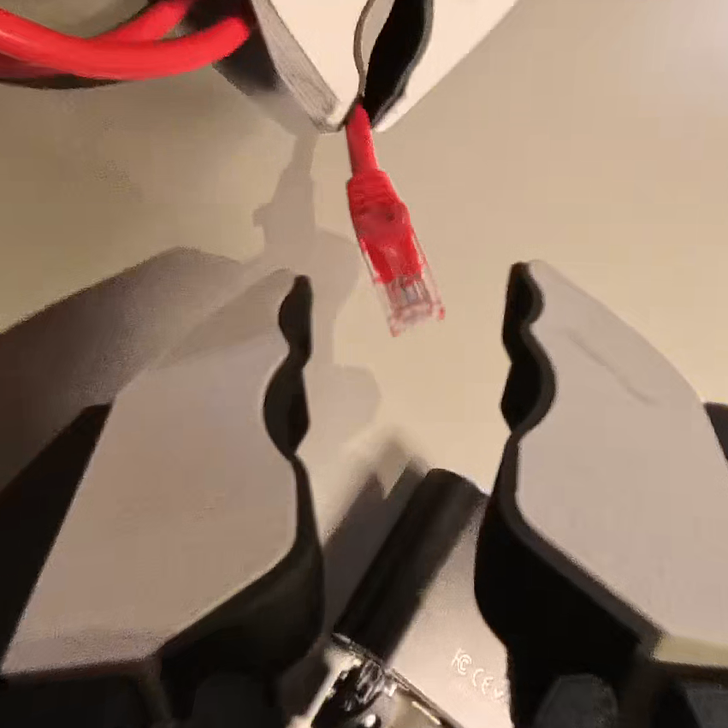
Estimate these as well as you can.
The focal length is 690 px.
<question>Depth-wise, the red plug at (x=393, y=266) or the black switch at (x=420, y=550): which comes first?</question>
<answer>the red plug</answer>
<question>What's the 3D distance the red plug at (x=393, y=266) to the black switch at (x=420, y=550)? Give it in centimetres. Roughly is fine.</question>
<answer>8cm</answer>
<question>Need the farther of point (x=472, y=698) and point (x=122, y=541) from the camera.</question>
<answer>point (x=472, y=698)</answer>
<question>Where along the depth axis is point (x=693, y=577), counting from the camera? Give it in centimetres. Roughly is fine.</question>
<answer>7cm</answer>
<question>Find the real distance, not the image one, between point (x=693, y=577) and point (x=122, y=541). Give it in centimetres. Roughly is fine.</question>
<answer>6cm</answer>
<question>Going by depth from the camera, is point (x=373, y=677) the nearer one relative to point (x=32, y=323)? (Y/N)</question>
<answer>N</answer>
